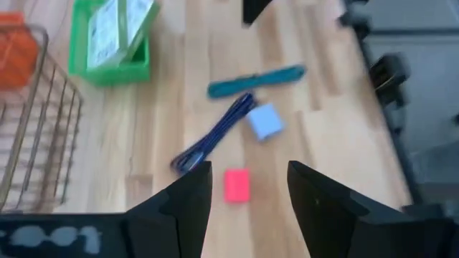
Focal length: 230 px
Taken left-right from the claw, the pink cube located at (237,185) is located 0.3 cm left.
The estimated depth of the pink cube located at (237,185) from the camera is 29.7 cm.
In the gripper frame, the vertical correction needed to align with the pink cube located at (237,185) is 11.1 cm down.
